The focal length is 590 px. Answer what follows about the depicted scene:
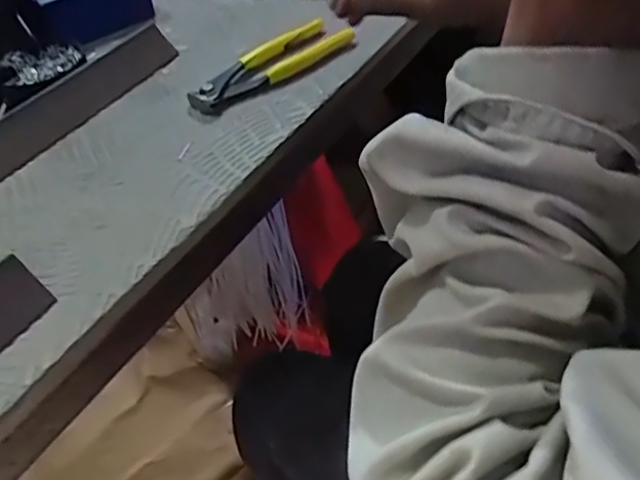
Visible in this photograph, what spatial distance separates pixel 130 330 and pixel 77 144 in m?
0.171

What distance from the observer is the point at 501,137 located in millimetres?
190

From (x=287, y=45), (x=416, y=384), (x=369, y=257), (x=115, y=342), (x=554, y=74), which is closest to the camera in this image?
(x=554, y=74)

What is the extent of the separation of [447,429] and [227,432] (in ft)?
2.979

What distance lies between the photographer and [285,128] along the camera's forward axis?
43.9 centimetres

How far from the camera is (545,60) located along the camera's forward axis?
17.4cm

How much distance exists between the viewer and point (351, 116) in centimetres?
53.7

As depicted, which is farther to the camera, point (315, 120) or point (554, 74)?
point (315, 120)

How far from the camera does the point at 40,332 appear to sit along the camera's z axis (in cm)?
32.0

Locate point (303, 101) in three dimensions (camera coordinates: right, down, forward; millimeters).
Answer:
(-14, -111, 467)

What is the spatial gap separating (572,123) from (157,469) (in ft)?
3.103

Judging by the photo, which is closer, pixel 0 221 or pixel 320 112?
pixel 0 221

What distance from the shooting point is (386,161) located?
21.0 cm

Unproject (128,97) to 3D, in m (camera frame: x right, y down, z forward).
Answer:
(-0.155, -0.115, 0.476)

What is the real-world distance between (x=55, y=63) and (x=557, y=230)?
49.1 centimetres

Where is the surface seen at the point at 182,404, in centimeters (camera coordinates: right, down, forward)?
(-24.7, 29.5, 105.1)

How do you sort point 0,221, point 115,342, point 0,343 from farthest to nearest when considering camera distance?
point 0,221
point 115,342
point 0,343

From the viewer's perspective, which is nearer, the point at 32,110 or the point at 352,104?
the point at 32,110

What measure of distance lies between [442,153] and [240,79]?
31.9 centimetres

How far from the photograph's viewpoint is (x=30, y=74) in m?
0.528

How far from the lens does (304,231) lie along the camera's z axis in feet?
2.794

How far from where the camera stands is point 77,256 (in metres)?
0.359

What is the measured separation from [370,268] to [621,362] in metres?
0.500
